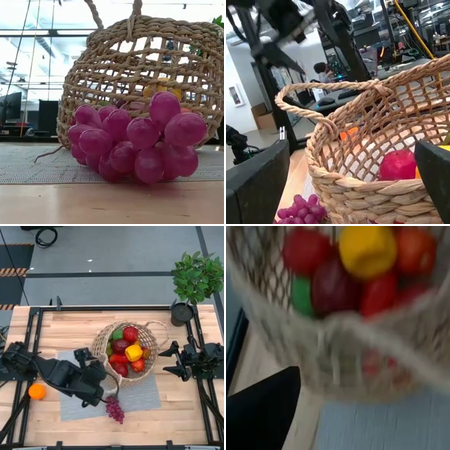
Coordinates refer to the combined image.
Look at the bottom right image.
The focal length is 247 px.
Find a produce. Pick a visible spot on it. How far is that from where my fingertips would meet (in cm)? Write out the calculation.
Where the fingertips would meet: pixel (389, 380), depth ~ 11.0 cm
Produce: pixel (365, 259), depth ~ 31.9 cm
Ahead = object depth - fingertip depth = 31.9 - 11.0 = 20.9 cm
Right of the fingertips ~ -1.2 cm
Down from the fingertips ~ -12.0 cm
Total distance = sqrt(ahead**2 + right**2 + down**2) = sqrt(20.9**2 + (-1.2)**2 + (-12.0)**2) = 24.1 cm
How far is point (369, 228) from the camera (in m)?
0.311
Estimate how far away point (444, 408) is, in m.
0.361
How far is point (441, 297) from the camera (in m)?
0.226
